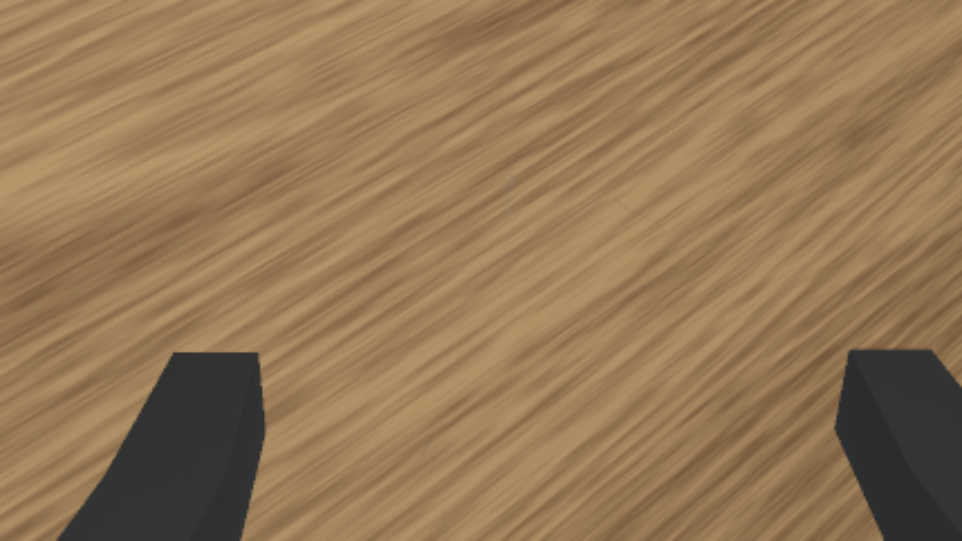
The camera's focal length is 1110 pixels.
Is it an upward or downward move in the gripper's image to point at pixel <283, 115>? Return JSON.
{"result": "up"}
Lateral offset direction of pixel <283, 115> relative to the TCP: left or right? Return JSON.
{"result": "left"}
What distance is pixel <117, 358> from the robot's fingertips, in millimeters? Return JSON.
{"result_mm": 50}
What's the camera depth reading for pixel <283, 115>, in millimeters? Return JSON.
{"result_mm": 140}
